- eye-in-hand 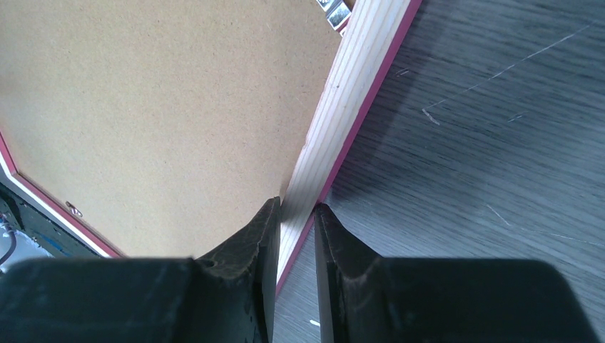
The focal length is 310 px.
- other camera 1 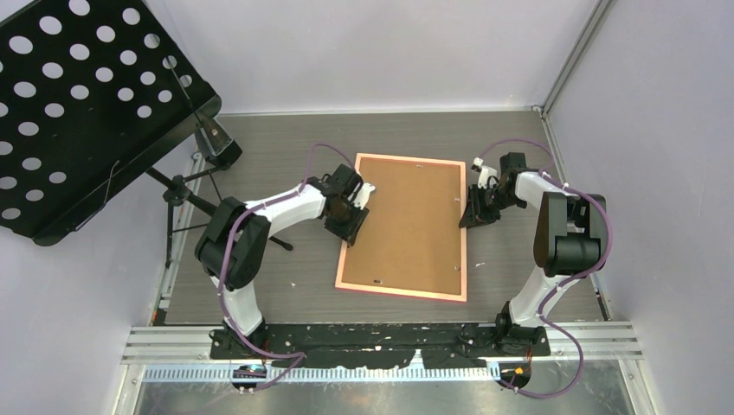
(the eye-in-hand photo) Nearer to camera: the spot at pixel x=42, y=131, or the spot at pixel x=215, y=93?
The spot at pixel x=215, y=93.

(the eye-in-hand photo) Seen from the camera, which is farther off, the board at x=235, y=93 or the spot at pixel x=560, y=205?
The board at x=235, y=93.

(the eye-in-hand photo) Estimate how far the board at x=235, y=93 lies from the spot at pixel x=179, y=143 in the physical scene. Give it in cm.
6.1 centimetres.

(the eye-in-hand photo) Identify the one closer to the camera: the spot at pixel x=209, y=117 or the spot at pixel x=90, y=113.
The spot at pixel x=209, y=117.

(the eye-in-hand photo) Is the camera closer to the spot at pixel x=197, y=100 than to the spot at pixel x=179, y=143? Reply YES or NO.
YES.

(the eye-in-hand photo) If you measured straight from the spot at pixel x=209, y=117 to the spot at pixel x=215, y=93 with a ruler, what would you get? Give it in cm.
1.5 centimetres.

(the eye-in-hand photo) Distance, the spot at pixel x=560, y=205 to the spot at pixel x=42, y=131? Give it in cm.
36.3 centimetres.

